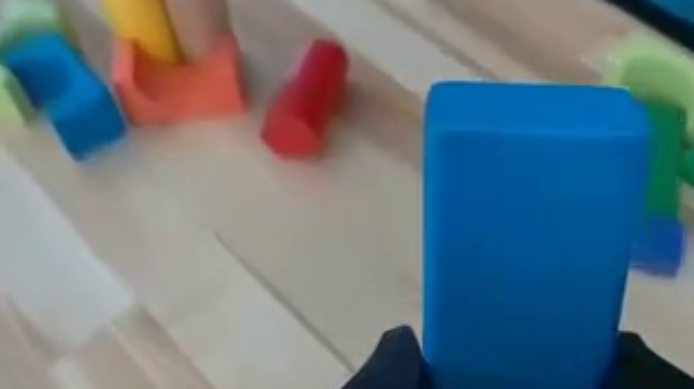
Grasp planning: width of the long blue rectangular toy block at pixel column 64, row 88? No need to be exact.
Approximately 0.03 m.

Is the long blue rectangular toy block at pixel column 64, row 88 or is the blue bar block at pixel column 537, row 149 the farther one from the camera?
I think the long blue rectangular toy block.

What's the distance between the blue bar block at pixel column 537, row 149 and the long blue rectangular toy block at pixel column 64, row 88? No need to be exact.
It's about 0.35 m.

